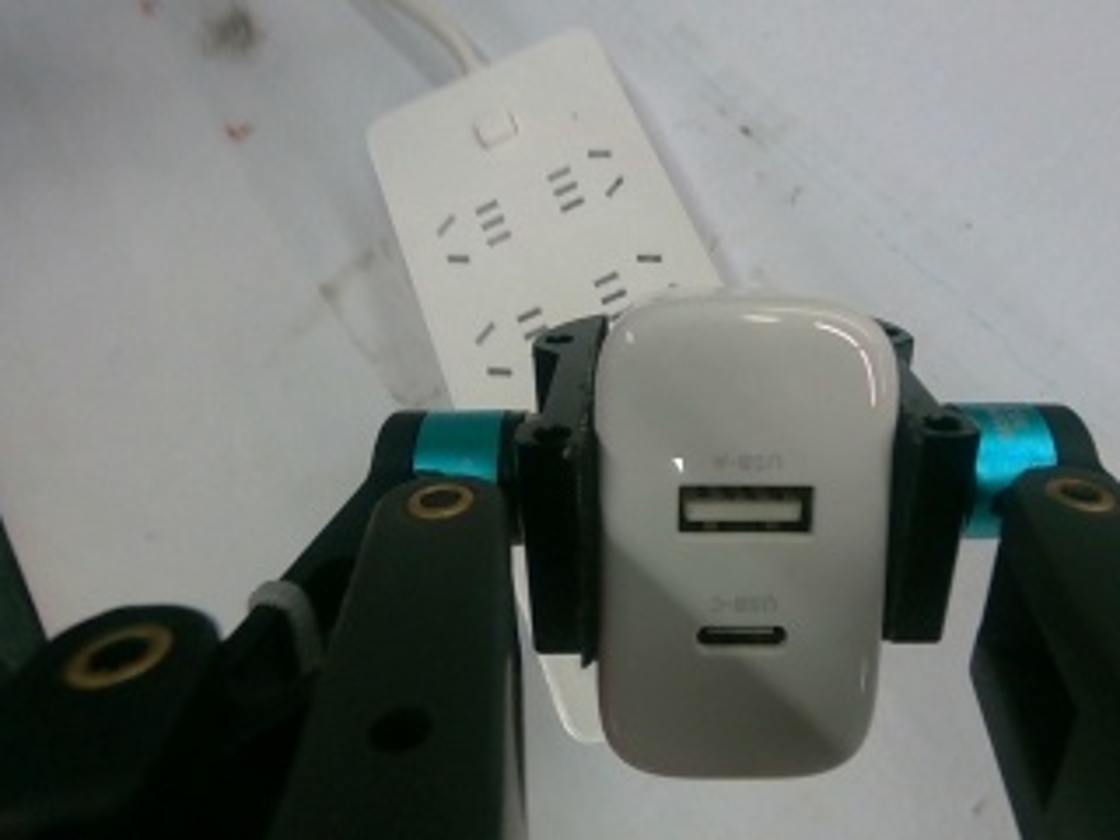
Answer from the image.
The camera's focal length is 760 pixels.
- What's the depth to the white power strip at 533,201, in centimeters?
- Roughly 23.8 centimeters.
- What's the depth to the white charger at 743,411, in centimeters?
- Roughly 8.9 centimeters.
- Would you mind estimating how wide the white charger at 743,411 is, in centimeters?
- It's about 3.4 centimeters across.
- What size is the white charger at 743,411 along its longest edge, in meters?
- Around 0.060 meters, longest side.
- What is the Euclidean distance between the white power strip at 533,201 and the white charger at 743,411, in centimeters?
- Around 17.0 centimeters.
